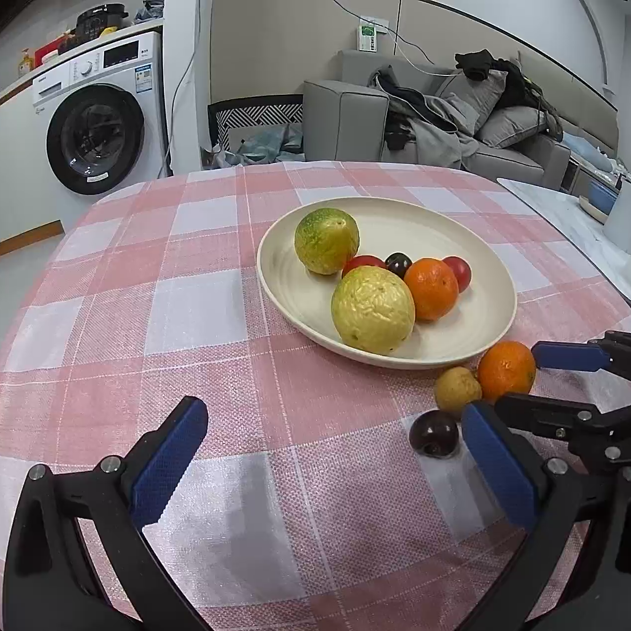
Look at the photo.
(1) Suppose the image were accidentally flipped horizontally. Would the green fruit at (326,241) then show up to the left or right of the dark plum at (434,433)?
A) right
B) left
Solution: A) right
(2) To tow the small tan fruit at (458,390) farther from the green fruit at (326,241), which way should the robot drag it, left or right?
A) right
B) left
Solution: A) right
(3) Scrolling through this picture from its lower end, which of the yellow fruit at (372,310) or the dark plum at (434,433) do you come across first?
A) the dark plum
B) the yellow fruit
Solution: A) the dark plum
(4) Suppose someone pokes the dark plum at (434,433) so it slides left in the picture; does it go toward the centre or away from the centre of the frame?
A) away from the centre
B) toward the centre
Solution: B) toward the centre
